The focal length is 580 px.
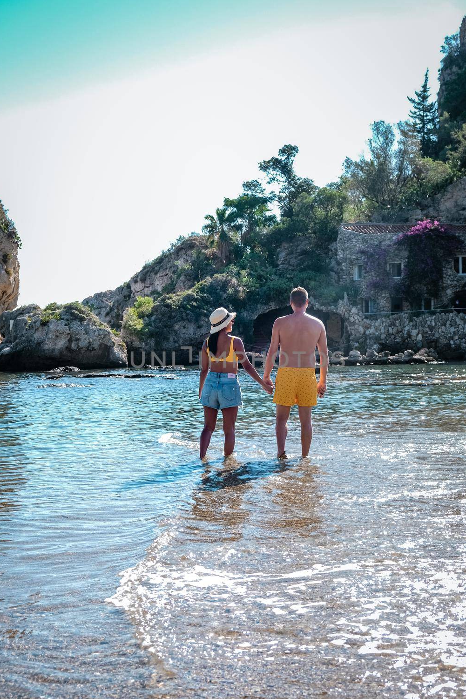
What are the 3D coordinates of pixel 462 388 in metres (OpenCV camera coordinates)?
(6.32, 1.06, 16.04)

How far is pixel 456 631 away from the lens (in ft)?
8.29

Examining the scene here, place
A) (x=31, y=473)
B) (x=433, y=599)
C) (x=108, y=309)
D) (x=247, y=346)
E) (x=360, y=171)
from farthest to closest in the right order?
(x=108, y=309) → (x=360, y=171) → (x=247, y=346) → (x=31, y=473) → (x=433, y=599)

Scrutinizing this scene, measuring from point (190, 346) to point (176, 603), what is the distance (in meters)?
37.0

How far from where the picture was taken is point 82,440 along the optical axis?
8869 millimetres

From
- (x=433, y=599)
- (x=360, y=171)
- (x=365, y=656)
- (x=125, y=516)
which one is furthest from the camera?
(x=360, y=171)

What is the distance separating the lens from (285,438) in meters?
7.31

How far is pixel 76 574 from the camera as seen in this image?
11.2 feet

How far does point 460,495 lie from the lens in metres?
4.86

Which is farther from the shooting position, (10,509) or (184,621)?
(10,509)

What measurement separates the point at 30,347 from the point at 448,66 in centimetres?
4915

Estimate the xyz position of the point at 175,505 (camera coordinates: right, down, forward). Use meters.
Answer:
(-0.49, 1.33, 4.95)

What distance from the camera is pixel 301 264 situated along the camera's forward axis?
45.2m

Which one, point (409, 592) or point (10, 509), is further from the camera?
point (10, 509)

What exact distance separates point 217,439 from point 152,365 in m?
28.6

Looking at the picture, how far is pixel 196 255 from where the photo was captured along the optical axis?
52444 millimetres

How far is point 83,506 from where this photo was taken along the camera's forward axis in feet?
16.4

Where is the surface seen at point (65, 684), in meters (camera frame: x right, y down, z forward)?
(-0.64, 1.29, 2.23)

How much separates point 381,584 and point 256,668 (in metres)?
1.01

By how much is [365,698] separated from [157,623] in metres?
1.03

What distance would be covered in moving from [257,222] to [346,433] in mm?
42655

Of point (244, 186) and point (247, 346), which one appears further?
point (244, 186)

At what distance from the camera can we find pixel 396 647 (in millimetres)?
2424
